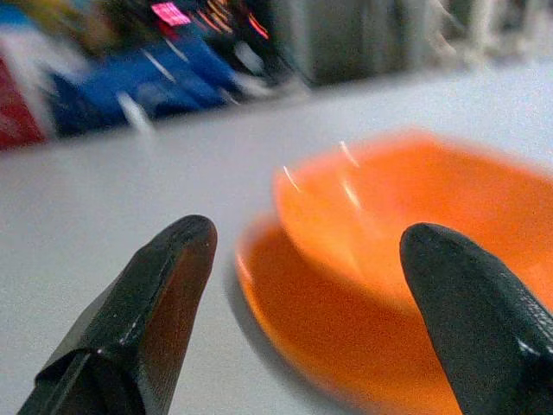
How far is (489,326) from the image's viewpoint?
6.5cm

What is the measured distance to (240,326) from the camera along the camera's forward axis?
22.1cm

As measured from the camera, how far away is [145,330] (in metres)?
0.060

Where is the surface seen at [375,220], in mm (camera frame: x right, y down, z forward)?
(76, 11, 275)

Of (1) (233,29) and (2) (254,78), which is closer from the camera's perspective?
(2) (254,78)

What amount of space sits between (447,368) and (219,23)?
3.635 ft

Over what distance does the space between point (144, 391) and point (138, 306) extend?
1.5cm

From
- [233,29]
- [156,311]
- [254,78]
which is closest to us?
[156,311]

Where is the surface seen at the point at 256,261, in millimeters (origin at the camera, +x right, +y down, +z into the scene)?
(-17, 40, 262)

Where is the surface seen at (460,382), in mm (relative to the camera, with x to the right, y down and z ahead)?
(39, 37, 74)

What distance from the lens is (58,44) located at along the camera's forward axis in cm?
83.2

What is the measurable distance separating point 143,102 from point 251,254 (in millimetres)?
532

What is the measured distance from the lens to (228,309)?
0.233 m

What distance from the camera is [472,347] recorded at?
0.230 ft

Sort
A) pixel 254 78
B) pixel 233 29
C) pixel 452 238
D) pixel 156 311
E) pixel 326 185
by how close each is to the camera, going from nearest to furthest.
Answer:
pixel 156 311
pixel 452 238
pixel 326 185
pixel 254 78
pixel 233 29

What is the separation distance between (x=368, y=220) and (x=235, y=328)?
0.129 meters

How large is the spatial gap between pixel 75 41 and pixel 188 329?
106.5cm

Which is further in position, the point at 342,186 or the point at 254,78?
the point at 254,78

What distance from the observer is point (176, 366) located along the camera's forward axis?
2.97 inches

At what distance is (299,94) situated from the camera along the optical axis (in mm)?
808

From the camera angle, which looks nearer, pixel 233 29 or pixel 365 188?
pixel 365 188

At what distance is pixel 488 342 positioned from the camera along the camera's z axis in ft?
0.213

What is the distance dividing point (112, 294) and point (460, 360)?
2.83 inches
